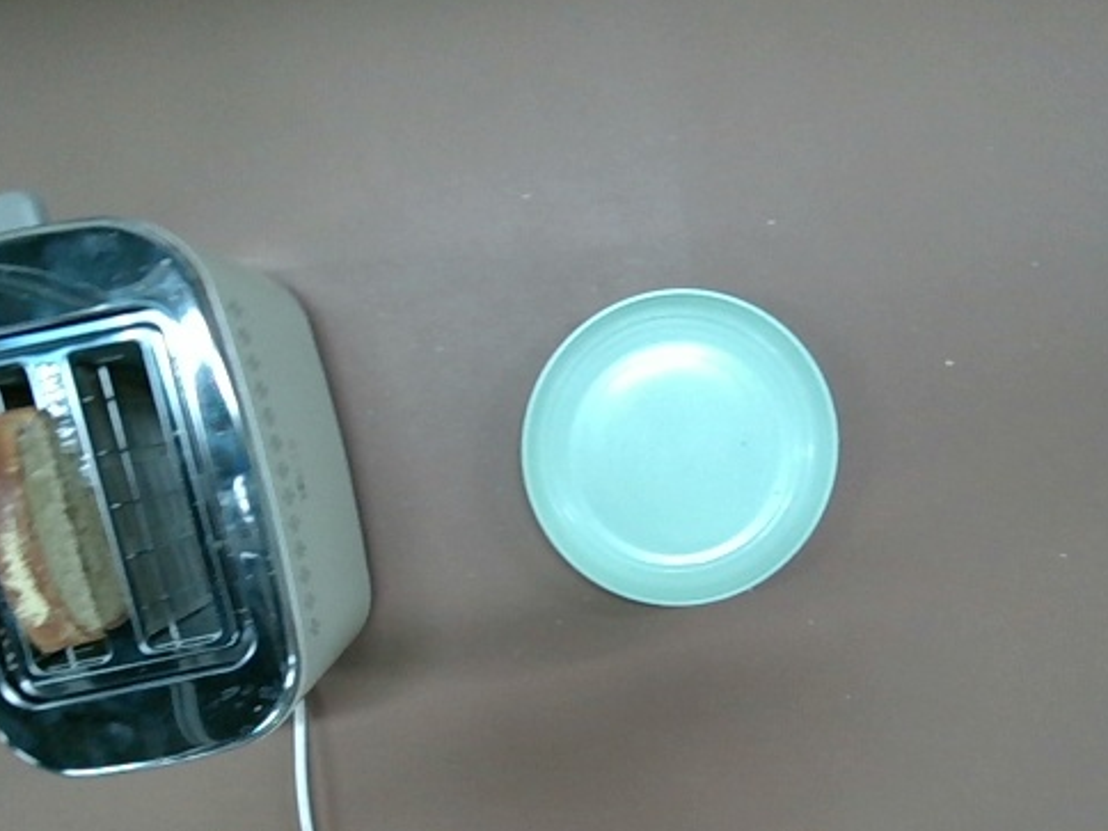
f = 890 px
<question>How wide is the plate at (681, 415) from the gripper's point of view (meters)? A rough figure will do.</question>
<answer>0.20m</answer>
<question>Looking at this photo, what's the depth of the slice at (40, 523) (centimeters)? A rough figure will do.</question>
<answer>36cm</answer>
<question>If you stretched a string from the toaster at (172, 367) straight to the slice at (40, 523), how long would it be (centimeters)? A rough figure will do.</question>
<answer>9cm</answer>
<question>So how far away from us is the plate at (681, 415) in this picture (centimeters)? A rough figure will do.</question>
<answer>57cm</answer>
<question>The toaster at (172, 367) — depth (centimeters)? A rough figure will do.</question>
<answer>39cm</answer>
